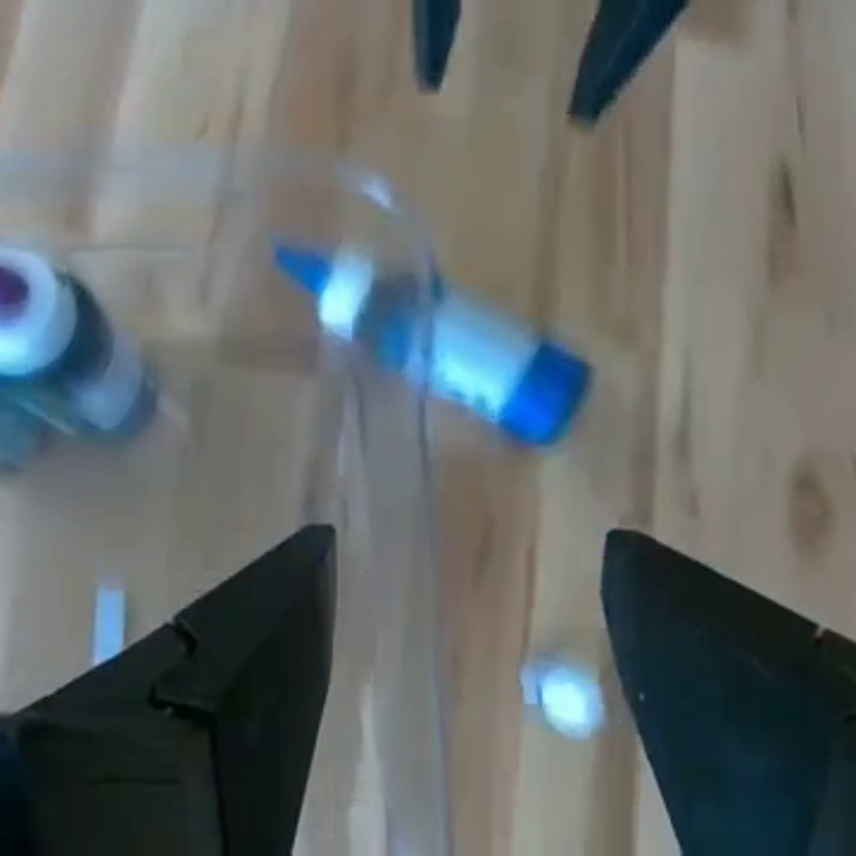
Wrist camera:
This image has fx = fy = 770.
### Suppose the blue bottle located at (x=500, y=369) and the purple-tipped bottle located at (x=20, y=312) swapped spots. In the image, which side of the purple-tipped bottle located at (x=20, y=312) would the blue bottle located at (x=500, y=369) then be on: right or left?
left

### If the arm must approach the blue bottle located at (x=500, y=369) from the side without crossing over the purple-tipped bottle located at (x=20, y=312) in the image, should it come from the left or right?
right

